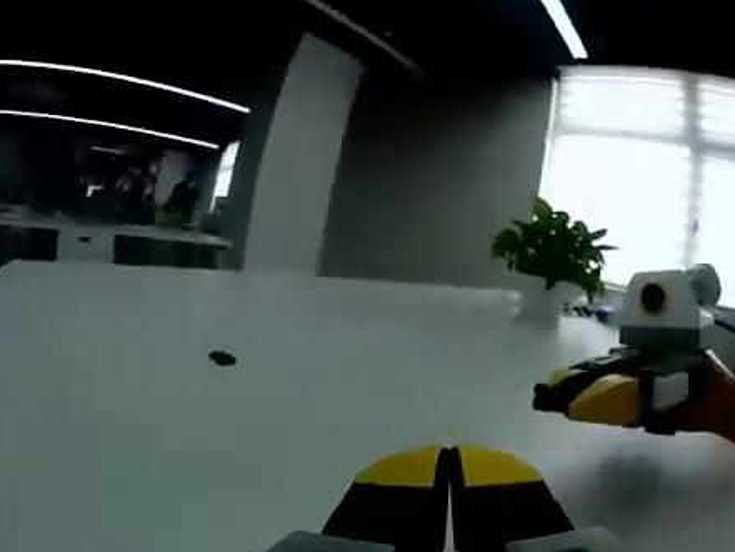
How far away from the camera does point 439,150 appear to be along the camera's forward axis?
114.02 inches

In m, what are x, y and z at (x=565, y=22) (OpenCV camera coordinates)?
(1.116, -1.597, 1.499)

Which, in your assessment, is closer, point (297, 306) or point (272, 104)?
point (297, 306)

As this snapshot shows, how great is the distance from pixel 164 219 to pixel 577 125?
13.840ft

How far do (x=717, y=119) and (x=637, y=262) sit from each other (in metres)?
1.317

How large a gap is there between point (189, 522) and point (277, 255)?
2.908m

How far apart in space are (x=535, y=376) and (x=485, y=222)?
2.305m

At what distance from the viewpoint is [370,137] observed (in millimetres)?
3498

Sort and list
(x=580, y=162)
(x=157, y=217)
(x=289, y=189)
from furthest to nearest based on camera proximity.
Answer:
1. (x=157, y=217)
2. (x=289, y=189)
3. (x=580, y=162)

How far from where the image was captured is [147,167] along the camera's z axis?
4.052 metres

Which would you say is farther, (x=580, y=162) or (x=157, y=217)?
(x=157, y=217)

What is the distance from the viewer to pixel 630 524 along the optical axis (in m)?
0.124

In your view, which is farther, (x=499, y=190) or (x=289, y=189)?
(x=289, y=189)

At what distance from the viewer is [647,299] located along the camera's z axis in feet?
0.645

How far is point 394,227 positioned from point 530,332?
2.527 metres

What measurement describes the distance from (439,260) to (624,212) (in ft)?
4.888

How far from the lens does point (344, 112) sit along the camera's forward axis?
310.5 centimetres

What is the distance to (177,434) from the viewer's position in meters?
0.193

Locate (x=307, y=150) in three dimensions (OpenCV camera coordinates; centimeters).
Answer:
(-55.9, -108.5, 295.1)

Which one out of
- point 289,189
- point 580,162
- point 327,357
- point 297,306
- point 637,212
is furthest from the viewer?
point 289,189

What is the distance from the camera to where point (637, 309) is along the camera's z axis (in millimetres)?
203

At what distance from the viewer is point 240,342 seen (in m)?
0.392

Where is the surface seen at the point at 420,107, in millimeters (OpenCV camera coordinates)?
(453, -1616, 3090)
